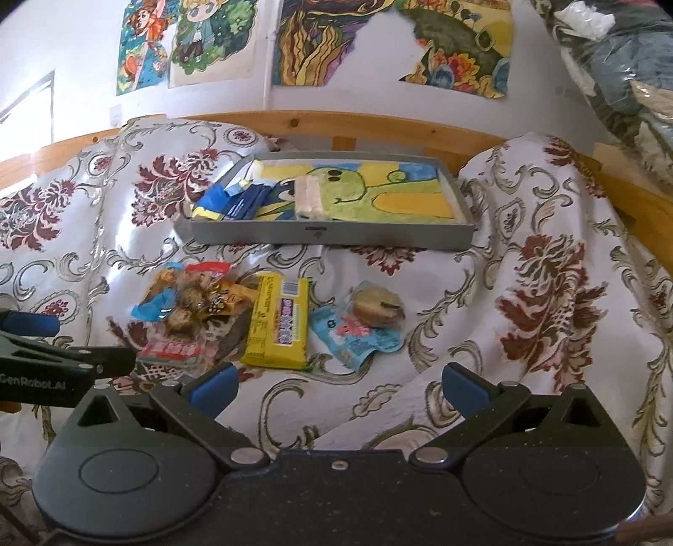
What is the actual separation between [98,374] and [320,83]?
0.686m

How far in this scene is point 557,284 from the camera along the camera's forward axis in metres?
0.241

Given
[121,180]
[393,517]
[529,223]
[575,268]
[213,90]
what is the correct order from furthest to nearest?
[213,90] → [121,180] → [529,223] → [575,268] → [393,517]

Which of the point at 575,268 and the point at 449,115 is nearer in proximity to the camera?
the point at 575,268

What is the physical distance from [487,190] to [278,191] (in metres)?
0.319

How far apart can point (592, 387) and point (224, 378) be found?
24.1 centimetres

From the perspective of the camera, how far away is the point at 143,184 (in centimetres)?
40.1

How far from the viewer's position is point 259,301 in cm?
28.0

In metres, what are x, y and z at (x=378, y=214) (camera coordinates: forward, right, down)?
(0.412, 0.051, -0.101)

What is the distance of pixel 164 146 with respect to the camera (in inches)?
17.85

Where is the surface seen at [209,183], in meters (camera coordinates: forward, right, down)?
(0.446, -0.206, -0.167)

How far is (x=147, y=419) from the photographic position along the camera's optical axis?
0.230 ft

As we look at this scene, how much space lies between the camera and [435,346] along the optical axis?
0.889 ft

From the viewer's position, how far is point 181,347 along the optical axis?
262mm

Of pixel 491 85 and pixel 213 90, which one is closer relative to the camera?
pixel 491 85

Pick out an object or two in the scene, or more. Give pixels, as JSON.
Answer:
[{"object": "window", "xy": [27, 98]}]

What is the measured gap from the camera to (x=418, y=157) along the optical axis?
1.669 ft

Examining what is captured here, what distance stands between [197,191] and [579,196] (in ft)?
1.732
